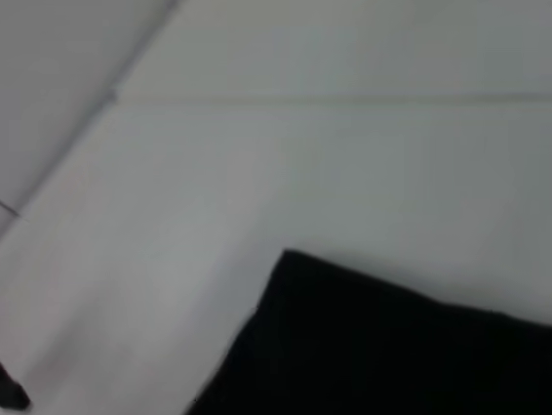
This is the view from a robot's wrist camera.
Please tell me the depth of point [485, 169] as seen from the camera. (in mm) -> It's about 405 mm away.
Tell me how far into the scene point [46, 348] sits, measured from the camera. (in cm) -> 58.1 cm.
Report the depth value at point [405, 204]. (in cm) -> 42.7 cm from the camera.
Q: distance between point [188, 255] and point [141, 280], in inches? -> Close to 2.2 in.
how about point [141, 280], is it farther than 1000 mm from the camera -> no
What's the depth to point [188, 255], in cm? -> The depth is 53.8 cm.
